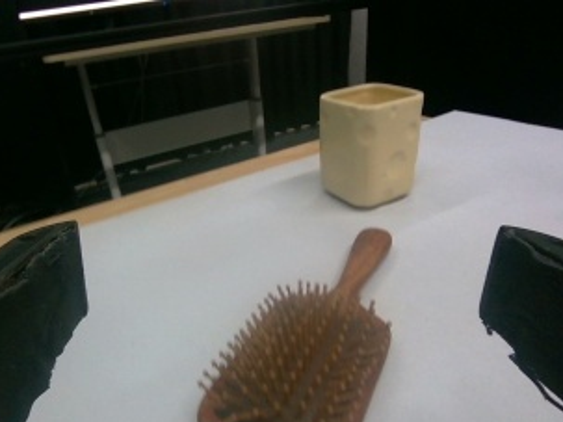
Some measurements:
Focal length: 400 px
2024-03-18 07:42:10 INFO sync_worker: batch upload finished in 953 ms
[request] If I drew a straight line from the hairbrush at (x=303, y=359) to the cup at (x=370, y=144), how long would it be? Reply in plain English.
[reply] approx 9.6 inches
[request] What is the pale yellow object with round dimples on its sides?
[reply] A cup-like container
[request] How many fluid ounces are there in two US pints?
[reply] There are 32 fluid ounces in two US pints.
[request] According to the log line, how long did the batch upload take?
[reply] 953 ms
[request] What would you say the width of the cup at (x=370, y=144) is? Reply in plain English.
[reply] About 3.9 inches, judging by the image.
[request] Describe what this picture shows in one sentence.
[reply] A wooden hairbrush lies on a white table in front of a pale yellow cheese-like container, with black gripper fingers at the left and right edges.
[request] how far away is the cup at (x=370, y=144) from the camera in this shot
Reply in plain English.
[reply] The depth is 15.3 inches.
